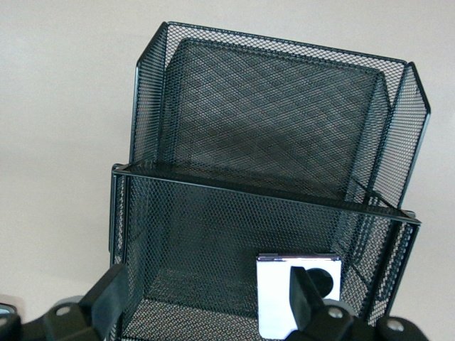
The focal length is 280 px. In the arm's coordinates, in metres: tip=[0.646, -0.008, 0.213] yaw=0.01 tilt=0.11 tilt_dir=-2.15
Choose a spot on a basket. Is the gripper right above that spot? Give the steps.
Basket: pixel (275, 145)
Going straight down, the gripper lands at: (228, 183)
Error right in the image ≈ 0.061 m
Error up in the image ≈ 0.050 m
Image right, in the arm's axes = (cos(yaw), sin(yaw)) = (cos(0.01), sin(0.01)) = (1.000, 0.010)
Image up, in the arm's axes = (-sin(yaw), cos(yaw)) = (-0.010, 1.000)
Move = error right × image right + error up × image up = 0.061 × (1.000, 0.010) + 0.050 × (-0.010, 1.000) = (0.060, 0.051) m
Goal = tip + move = (0.646, -0.008) + (0.060, 0.051) = (0.706, 0.043) m
Length of the move = √(0.060² + 0.051²) = 0.079 m
Lined up (within 0.02 m)? 0.079 ≥ 0.02, so no
